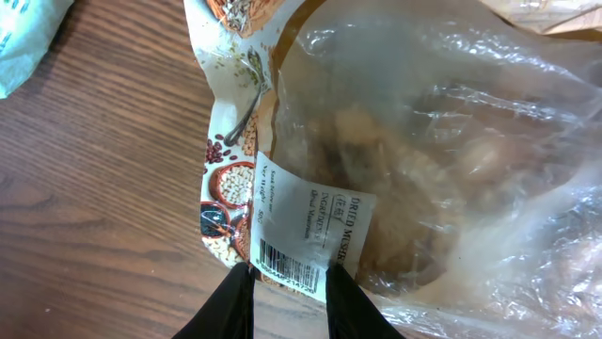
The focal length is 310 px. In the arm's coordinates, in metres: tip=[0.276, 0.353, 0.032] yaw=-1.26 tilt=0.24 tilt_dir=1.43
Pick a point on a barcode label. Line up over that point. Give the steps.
Barcode label: at (297, 273)
Spot straight below the gripper: (299, 275)
Offset right in the image ≈ 0.000 m
Offset up in the image ≈ 0.000 m
Image right, in the arm's axes = (cos(yaw), sin(yaw)) = (cos(-1.26), sin(-1.26)) = (0.306, -0.952)
Image up, in the arm's axes = (-sin(yaw), cos(yaw)) = (0.952, 0.306)
Move = offset right · image right + offset up · image up = 0.000 · (0.306, -0.952) + 0.000 · (0.952, 0.306) = (0.000, 0.000) m
New position = tip + move = (0.276, 0.353) + (0.000, 0.000) = (0.276, 0.353) m
Length of the move = √(0.000² + 0.000²) = 0.000 m
Lined up to begin with (within 0.02 m)? 0.000 < 0.02, so yes
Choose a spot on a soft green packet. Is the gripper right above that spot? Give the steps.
Soft green packet: at (30, 17)
Spot straight below the gripper: (299, 275)
Offset right in the image ≈ -0.106 m
Offset up in the image ≈ 0.079 m
Image right, in the arm's axes = (cos(yaw), sin(yaw)) = (cos(-1.26), sin(-1.26)) = (0.306, -0.952)
Image up, in the arm's axes = (-sin(yaw), cos(yaw)) = (0.952, 0.306)
Move = offset right · image right + offset up · image up = -0.106 · (0.306, -0.952) + 0.079 · (0.952, 0.306) = (0.043, 0.125) m
New position = tip + move = (0.276, 0.353) + (0.043, 0.125) = (0.319, 0.478) m
Length of the move = √(0.043² + 0.125²) = 0.132 m
Lined up (within 0.02 m)? 0.132 ≥ 0.02, so no
